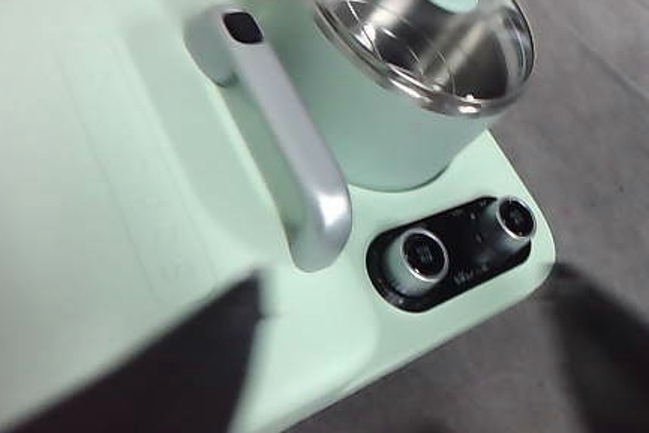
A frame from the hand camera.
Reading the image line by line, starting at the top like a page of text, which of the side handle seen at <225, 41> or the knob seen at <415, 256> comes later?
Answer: the knob
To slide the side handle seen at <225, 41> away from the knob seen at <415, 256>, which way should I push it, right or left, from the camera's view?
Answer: left
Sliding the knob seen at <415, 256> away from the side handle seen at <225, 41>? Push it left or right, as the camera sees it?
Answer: right
